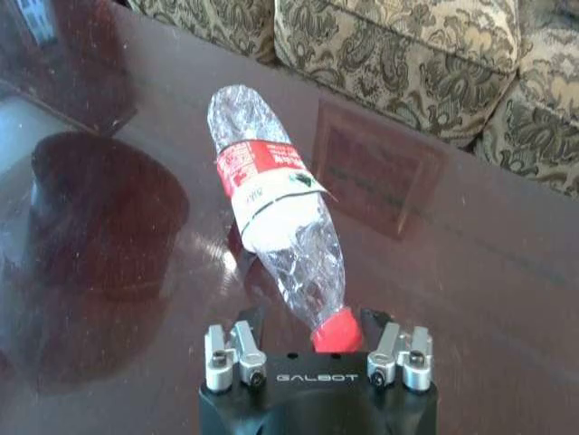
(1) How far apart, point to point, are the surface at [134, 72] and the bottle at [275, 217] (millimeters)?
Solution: 308 mm.
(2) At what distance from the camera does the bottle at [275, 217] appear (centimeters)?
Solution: 19.9 cm.
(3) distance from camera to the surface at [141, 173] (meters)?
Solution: 0.298 m.
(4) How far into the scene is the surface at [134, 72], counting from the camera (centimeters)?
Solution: 38.6 cm.
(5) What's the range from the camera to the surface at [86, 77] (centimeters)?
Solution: 37.1 cm.
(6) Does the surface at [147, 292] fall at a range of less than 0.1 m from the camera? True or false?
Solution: False.
